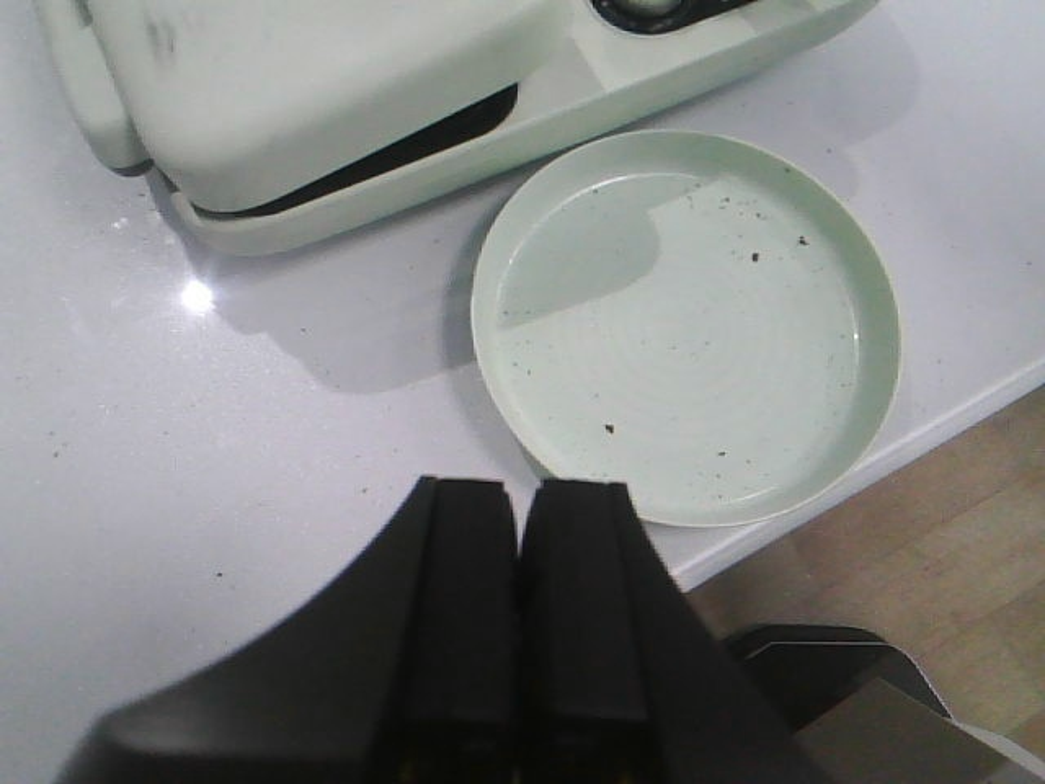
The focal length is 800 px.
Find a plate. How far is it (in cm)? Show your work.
Location: (688, 325)
Endpoints: (491, 231), (882, 420)
Apparent span = √((882 − 491)² + (420 − 231)²) = 434 px
Physical span ≈ 18.6 cm
Depth = focal length × physical span ÷ apparent span = 800 × 18.6 ÷ 434 = 34.3 cm
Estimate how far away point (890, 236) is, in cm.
39.3
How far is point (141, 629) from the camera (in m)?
0.313
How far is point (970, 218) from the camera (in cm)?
39.8
